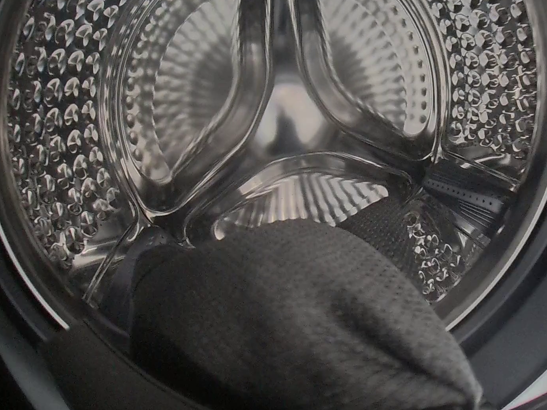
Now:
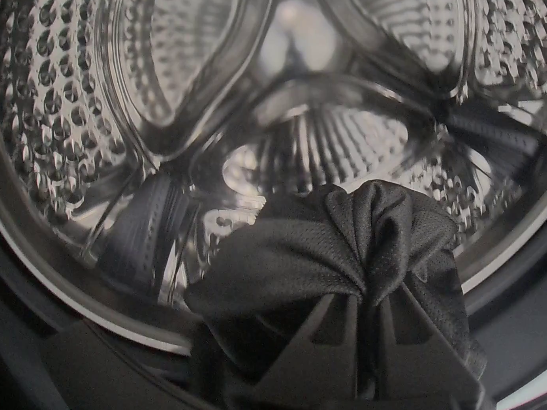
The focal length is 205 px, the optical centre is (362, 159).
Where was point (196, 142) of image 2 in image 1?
[192, 201]
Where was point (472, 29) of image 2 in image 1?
[443, 99]
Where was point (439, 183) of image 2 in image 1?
[417, 238]
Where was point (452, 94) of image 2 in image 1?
[428, 157]
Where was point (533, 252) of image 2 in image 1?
[495, 303]
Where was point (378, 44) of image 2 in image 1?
[360, 117]
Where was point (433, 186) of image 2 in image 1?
[413, 241]
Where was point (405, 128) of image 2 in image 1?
[385, 189]
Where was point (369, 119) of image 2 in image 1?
[353, 184]
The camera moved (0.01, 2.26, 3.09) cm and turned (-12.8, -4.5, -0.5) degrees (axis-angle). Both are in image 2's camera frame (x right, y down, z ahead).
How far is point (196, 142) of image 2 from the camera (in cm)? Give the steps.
In image 1: (192, 201)
Lens distortion: too large to triangulate
Estimated depth ≈ 21.9 cm
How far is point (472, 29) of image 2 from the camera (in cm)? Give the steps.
In image 1: (443, 99)
Lens distortion: too large to triangulate
Estimated depth ≈ 23.4 cm
